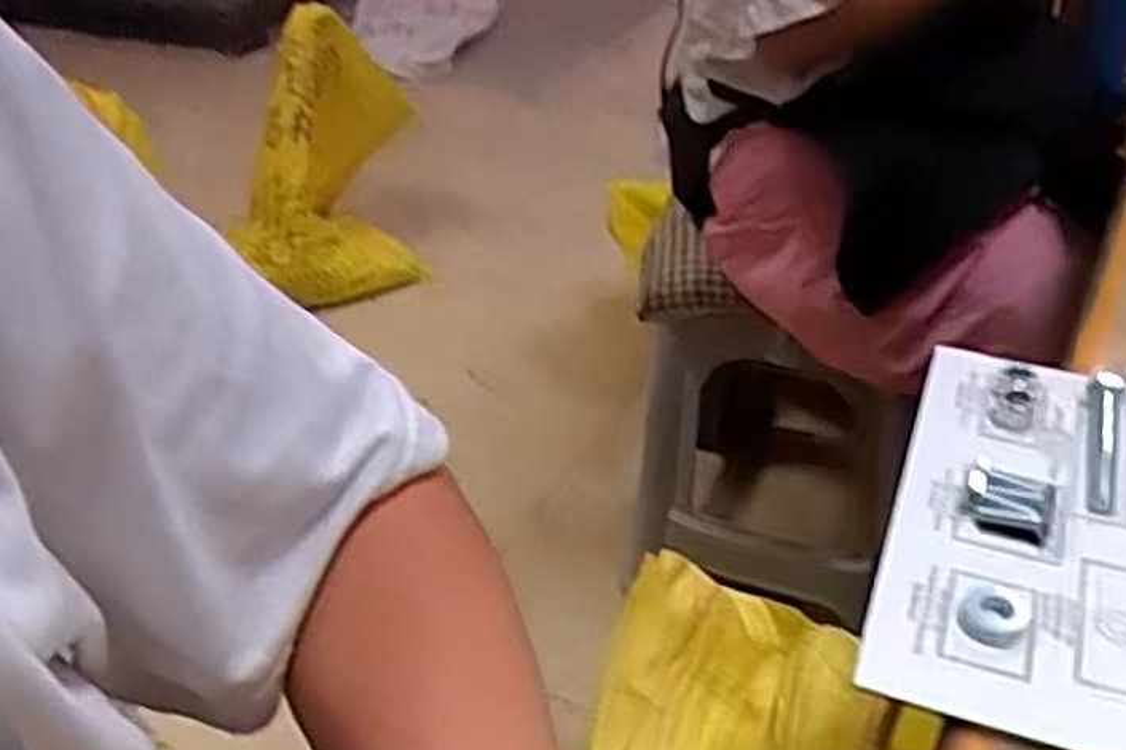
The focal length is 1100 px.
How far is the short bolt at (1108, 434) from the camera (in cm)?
50.3
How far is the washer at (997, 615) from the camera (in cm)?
42.1
